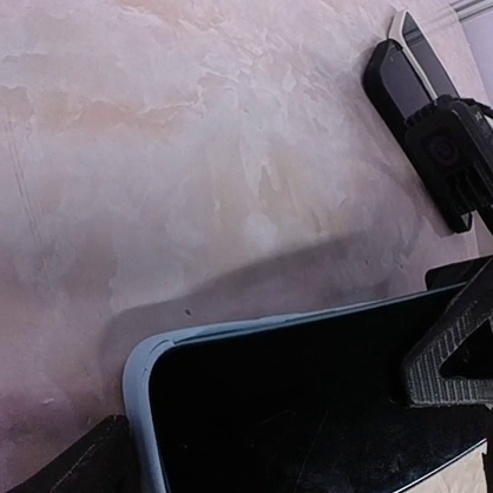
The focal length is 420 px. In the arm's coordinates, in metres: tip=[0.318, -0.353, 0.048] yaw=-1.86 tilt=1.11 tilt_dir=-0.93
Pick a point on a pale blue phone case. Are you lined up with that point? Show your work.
Pale blue phone case: at (142, 367)
Where the gripper would land, going straight down: (259, 434)
Error right in the picture ≈ -0.029 m
Error up in the picture ≈ 0.018 m
Picture right, in the arm's axes = (cos(yaw), sin(yaw)) = (cos(-1.86), sin(-1.86)) = (-0.285, -0.958)
Picture up, in the arm's axes = (-sin(yaw), cos(yaw)) = (0.958, -0.285)
Move = error right * picture right + error up * picture up = -0.029 * (-0.285, -0.958) + 0.018 * (0.958, -0.285) = (0.026, 0.023) m
Goal = tip + move = (0.318, -0.353) + (0.026, 0.023) = (0.344, -0.330) m
Distance to move = sqrt(0.026^2 + 0.023^2) = 0.035 m
Lined up (within 0.02 m)? 0.035 >= 0.02, so no
